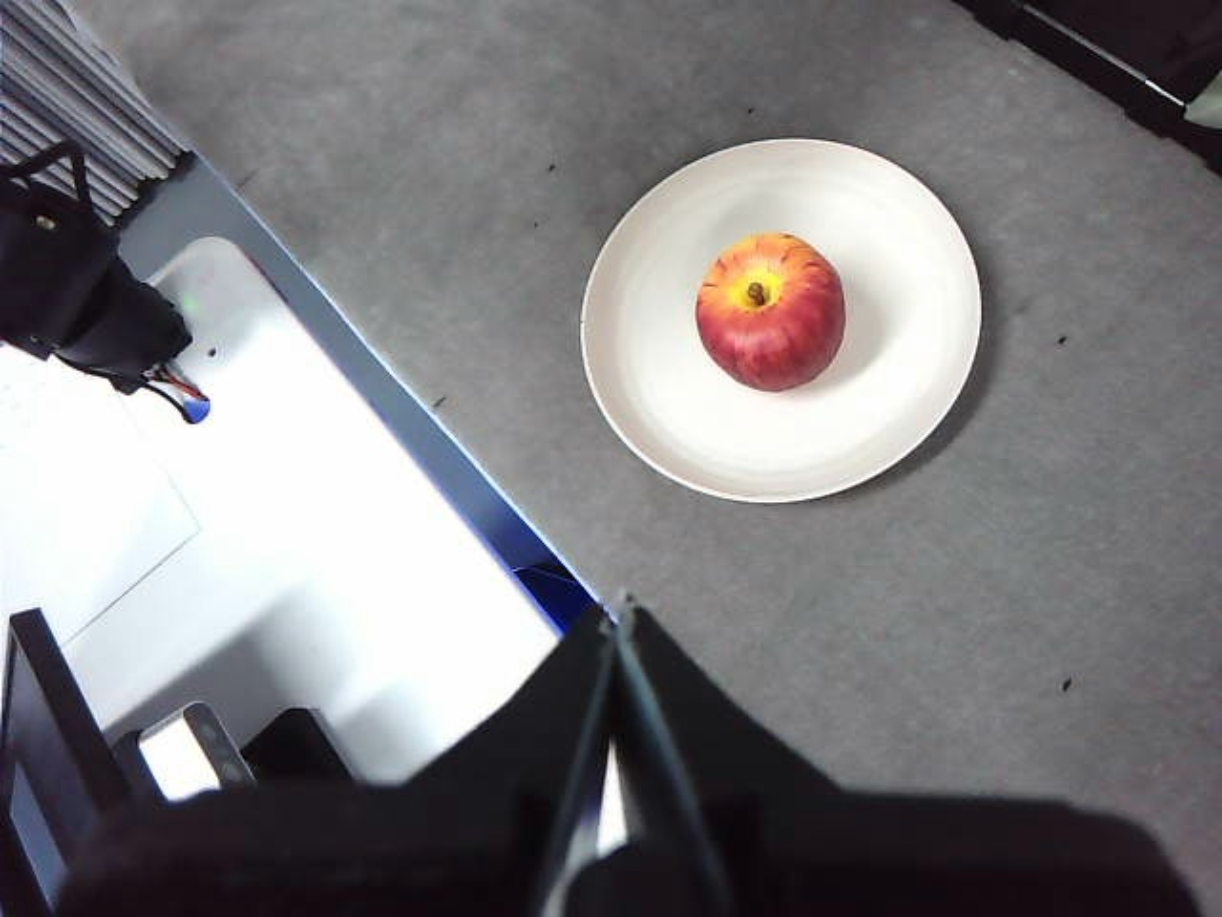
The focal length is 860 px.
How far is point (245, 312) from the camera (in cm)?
53.9
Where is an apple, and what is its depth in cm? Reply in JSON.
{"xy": [772, 310], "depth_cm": 39.4}
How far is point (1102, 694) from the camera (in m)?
0.380
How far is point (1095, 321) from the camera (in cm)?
42.6
